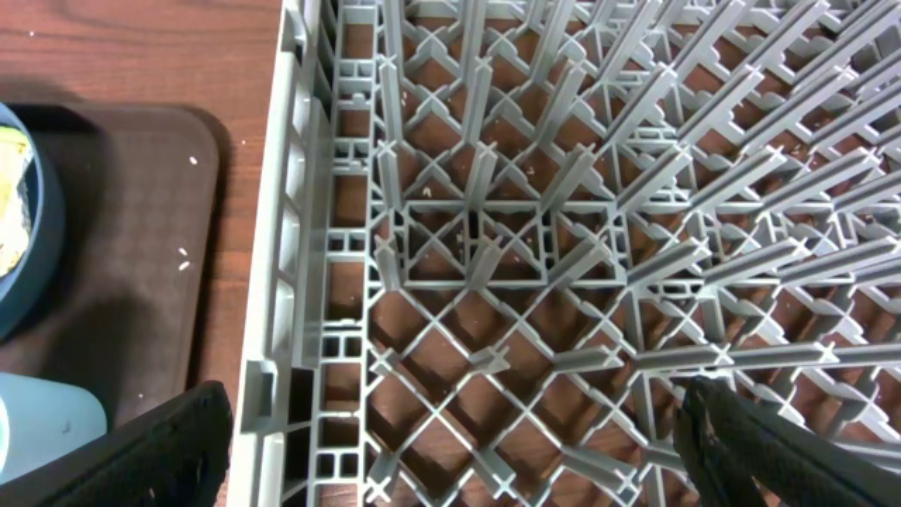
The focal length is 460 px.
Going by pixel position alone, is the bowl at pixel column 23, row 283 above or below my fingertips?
The bowl at pixel column 23, row 283 appears above the fingertips in the image.

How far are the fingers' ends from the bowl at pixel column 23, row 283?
Distance is 28.4 centimeters.

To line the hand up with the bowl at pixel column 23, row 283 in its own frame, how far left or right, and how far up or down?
Move the gripper 23.7 centimeters left and 5.0 centimeters down.

